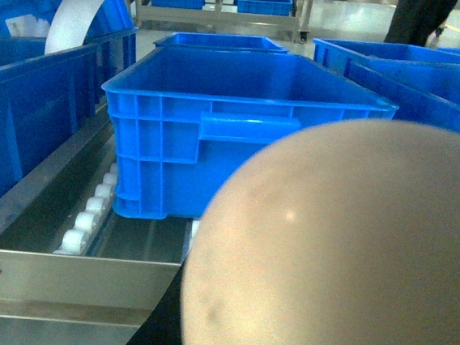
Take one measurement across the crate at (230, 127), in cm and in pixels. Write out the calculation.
Actual size ~ 30.8 cm
Edges: (115, 138), (394, 112)
Apparent size = sqrt((394 - 115)**2 + (138 - 112)**2) = 280 px
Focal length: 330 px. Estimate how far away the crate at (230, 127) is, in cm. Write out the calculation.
Distance = focal length * actual size / apparent size = 330 * 30.8 / 280 = 36.3 cm
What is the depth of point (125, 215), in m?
0.404
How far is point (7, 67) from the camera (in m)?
0.404
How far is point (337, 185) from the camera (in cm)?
7.0
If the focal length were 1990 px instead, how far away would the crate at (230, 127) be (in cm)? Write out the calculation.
Distance = focal length * actual size / apparent size = 1990 * 30.8 / 280 = 218.9 cm
